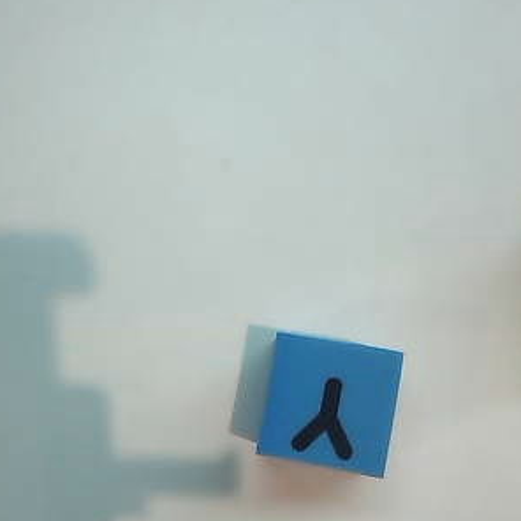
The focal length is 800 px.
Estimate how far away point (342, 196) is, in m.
0.366
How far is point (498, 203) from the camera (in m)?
0.356
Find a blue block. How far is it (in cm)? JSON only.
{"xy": [319, 375], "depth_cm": 31.4}
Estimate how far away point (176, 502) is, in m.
0.370
